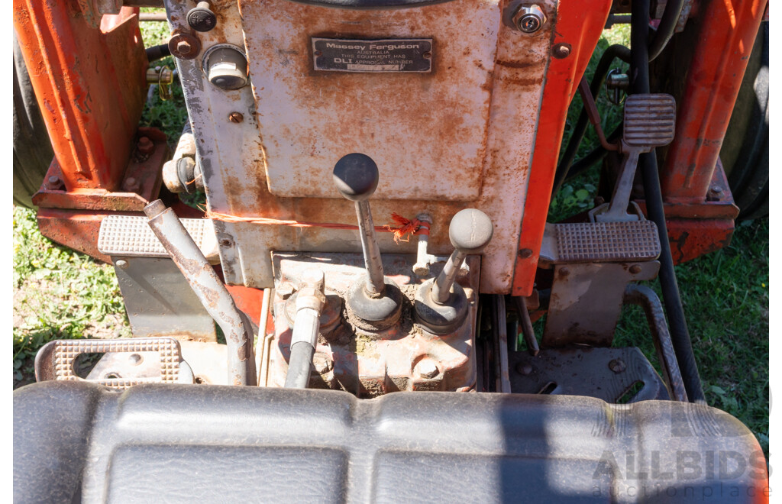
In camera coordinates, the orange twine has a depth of 114 cm.
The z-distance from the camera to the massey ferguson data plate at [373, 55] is 99 cm.
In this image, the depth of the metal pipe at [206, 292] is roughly 111 cm.
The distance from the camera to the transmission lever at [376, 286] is 110 cm.
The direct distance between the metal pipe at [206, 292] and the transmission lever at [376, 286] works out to 17 cm.
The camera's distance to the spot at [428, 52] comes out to 99 cm.
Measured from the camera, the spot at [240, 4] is 97 cm away.
